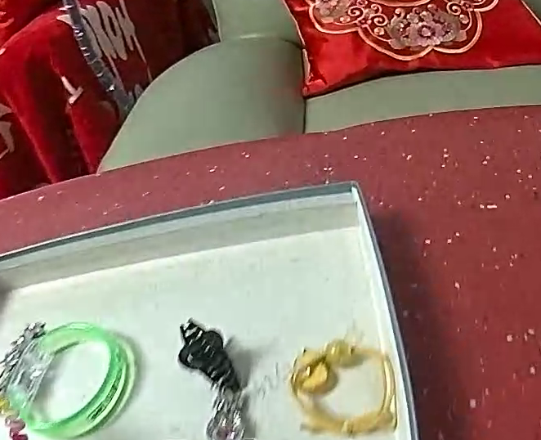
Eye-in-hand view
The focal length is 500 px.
Estimate how far from the lens the spot at (243, 132) is. Give it in inches. Leave out the unit. -> 23.7
quick check: the spot at (513, 220) or the spot at (0, 89) closer to cam? -> spot at (513, 220)
Please determine how far apart the spot at (279, 348) and the spot at (0, 89) are. Give it in inches. Leave out the unit. -> 26.2
how far away is the spot at (279, 348) from the camera in this shot
Give it in inches. Leave out the unit. -> 10.3
Which of the spot at (420, 81) or the spot at (262, 204) is the shorter distance from the camera? -> spot at (262, 204)
Find the real distance, not the image one, between the spot at (262, 204) and the spot at (243, 132). Give it in inches. Leave out the unit. -> 12.0
